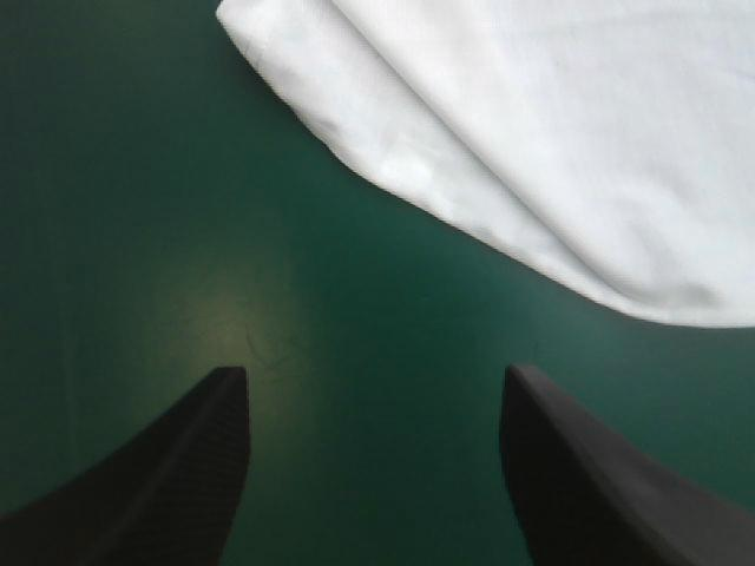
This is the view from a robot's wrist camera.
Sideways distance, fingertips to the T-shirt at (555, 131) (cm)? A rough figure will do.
7 cm to the right
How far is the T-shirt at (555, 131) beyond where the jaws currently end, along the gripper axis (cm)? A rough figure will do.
13 cm
